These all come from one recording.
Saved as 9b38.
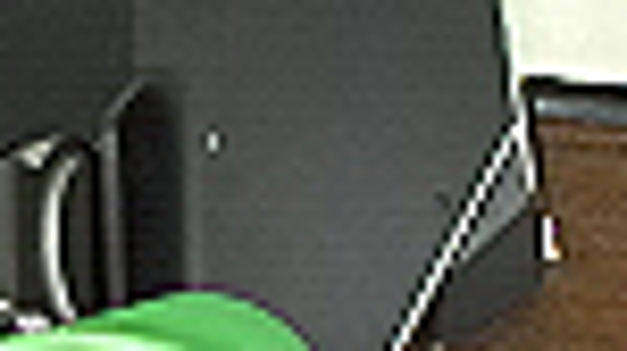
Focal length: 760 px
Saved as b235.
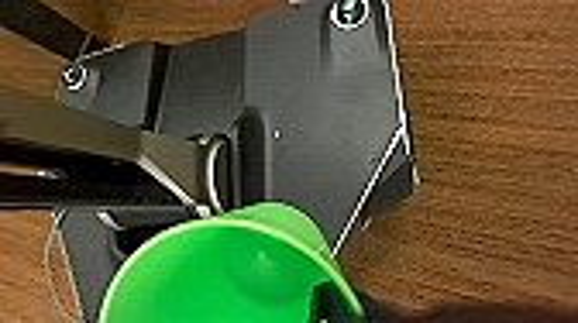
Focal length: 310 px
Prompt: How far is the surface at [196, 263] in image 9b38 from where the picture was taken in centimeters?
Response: 42.5 centimetres

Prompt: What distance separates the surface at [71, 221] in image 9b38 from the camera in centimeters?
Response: 39.0 centimetres

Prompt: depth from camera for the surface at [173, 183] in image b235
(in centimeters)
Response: 32.7 centimetres

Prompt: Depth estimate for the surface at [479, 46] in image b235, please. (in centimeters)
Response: 66.7 centimetres

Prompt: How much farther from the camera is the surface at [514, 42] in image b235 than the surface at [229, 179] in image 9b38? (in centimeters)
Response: 21.3 centimetres

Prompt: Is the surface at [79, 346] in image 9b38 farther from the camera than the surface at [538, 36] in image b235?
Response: no

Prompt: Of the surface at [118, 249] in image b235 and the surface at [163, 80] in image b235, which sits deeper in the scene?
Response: the surface at [163, 80] in image b235

